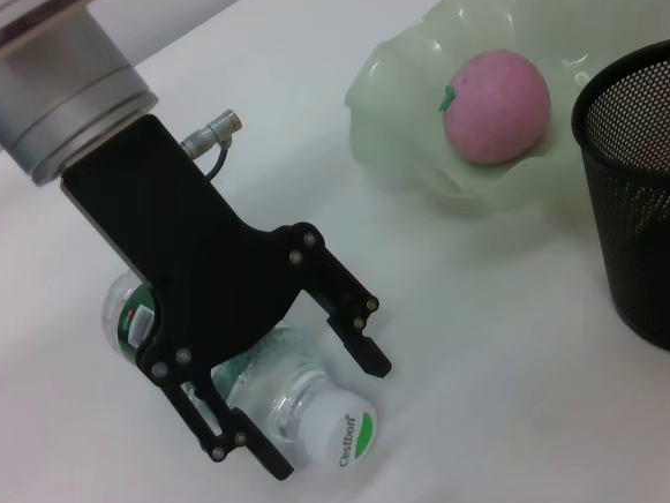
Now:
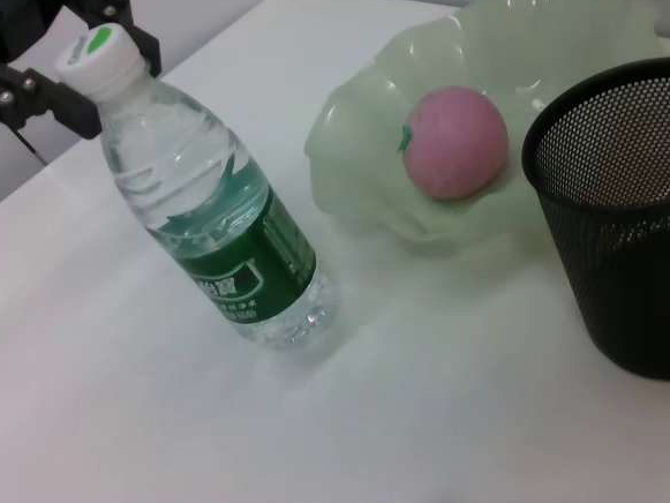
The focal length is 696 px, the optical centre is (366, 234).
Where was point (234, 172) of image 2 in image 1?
moved
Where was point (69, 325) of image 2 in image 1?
[100, 256]
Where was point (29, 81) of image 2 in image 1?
moved
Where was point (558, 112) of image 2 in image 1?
[611, 78]
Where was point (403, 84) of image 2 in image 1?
[449, 46]
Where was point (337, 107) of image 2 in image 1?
[381, 63]
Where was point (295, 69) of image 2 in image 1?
[339, 26]
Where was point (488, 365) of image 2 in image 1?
[511, 326]
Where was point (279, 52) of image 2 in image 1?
[324, 8]
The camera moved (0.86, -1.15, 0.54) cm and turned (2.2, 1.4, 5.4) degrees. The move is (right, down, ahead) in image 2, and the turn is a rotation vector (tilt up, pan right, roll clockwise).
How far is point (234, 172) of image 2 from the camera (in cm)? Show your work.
Match in image 1: it moved, so can't triangulate
Depth by eye: about 30.9 cm
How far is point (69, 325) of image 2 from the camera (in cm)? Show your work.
Match in image 1: (100, 256)
Lens distortion: small
Corrected for the turn = (100, 256) rotated by (-2.2, -1.4, -5.4) degrees = (84, 309)
Parallax in y = 309 - 325 = -16 px
Pixels from centre = 309 - 234 = 75 px
Depth = (focal length * move down - pixels from centre * move ahead) / parallax = (696 * (-1.15) - 75 * 0.54) / (-16) = (-800.4 - 40.5) / (-16) = -840.9 / (-16) = 52.6 cm
